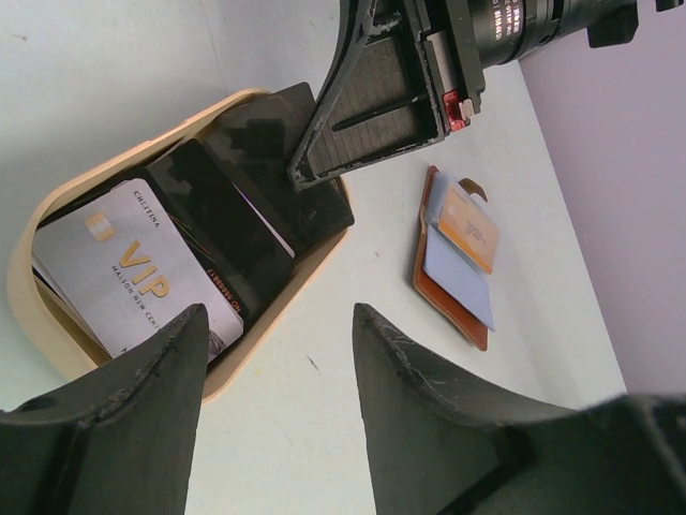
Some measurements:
(1) Within the camera frame, is the beige oval tray near (72, 351) situated up or down from the white VIP card?
Solution: Down
(2) Looking at the picture, would you say the card holder near (470, 326) is left or right of the beige oval tray near (72, 351)?
Solution: Right
(3) Quick one: in the image, is the white VIP card right of the card holder near (470, 326) or left of it?
Solution: Left
(4) Against the beige oval tray near (72, 351), is the card holder near (470, 326) nearer to or farther from the camera? Reply closer or farther.
Solution: Farther
(5) Can you tell whether the card holder near (470, 326) is farther from the camera or closer to it than the white VIP card?
Solution: Farther
